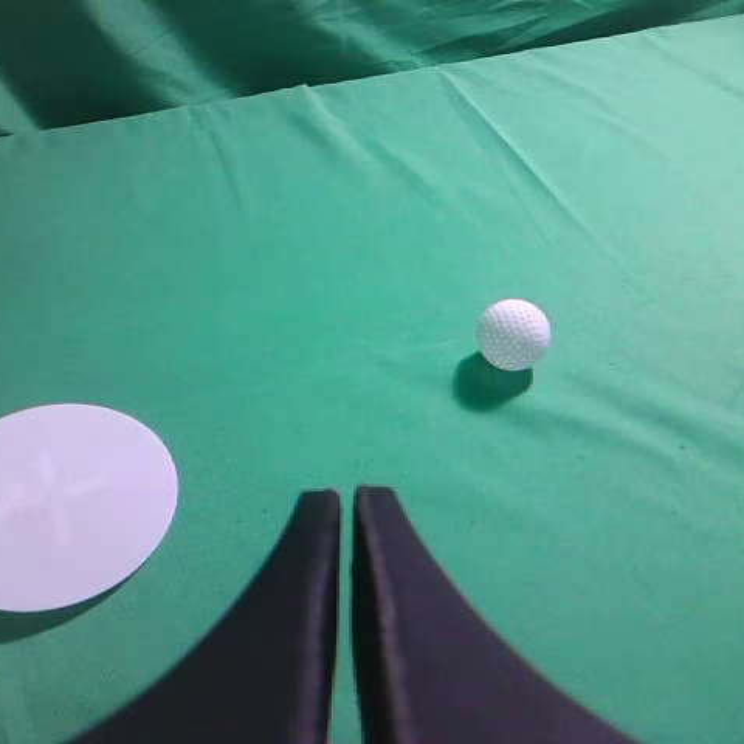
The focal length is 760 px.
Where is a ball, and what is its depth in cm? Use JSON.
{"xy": [513, 332], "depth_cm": 40.9}
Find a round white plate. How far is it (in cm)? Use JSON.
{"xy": [55, 499], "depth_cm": 37.3}
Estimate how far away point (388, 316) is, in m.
0.471
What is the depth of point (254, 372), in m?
0.440
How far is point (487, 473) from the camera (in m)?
0.382
